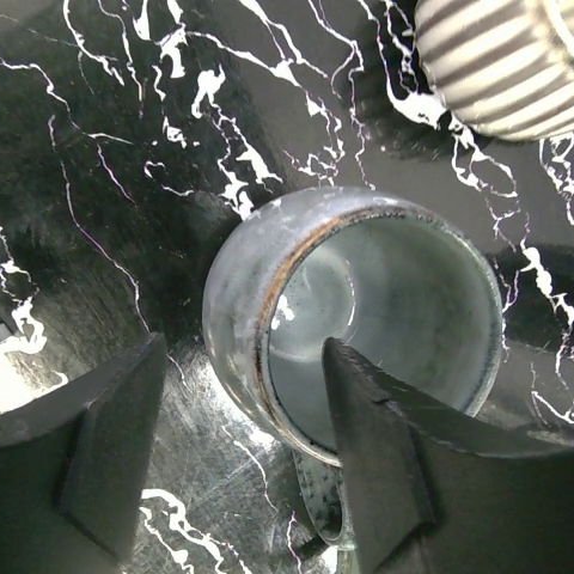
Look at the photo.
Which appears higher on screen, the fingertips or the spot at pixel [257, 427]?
the fingertips

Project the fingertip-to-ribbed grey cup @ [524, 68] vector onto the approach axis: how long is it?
about 8.2 centimetres

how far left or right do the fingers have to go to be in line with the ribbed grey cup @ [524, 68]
9.7 centimetres right

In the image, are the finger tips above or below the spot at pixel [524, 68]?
below

